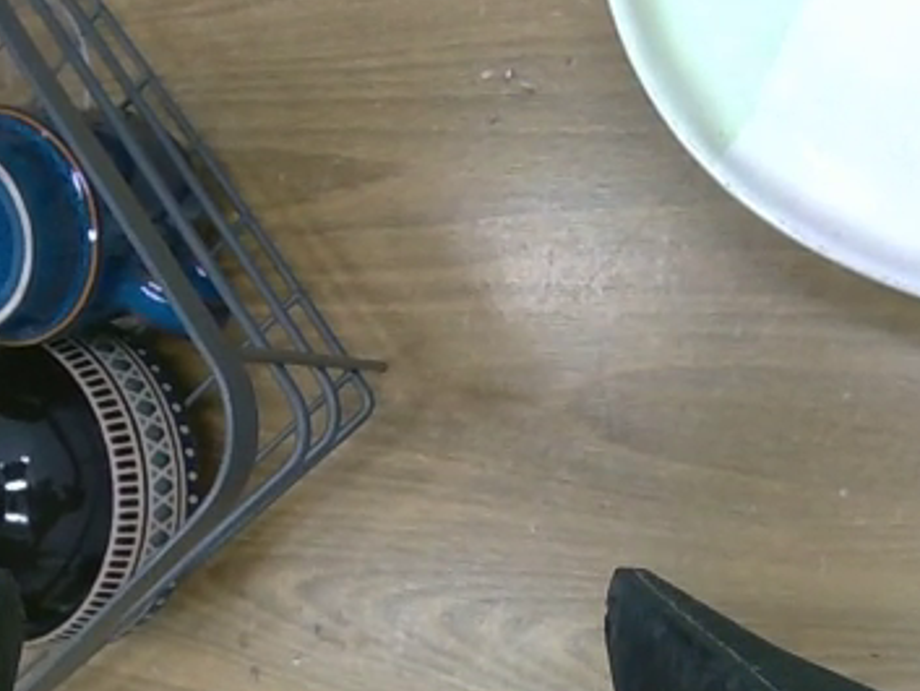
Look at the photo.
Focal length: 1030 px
How distant is the top plate at pixel column 903, row 35 from the gripper fingertips?
16.4 centimetres from the fingertips.
whats the distance to the dark bowl at pixel column 6, row 468 from the gripper fingers
I estimate 16.6 centimetres.
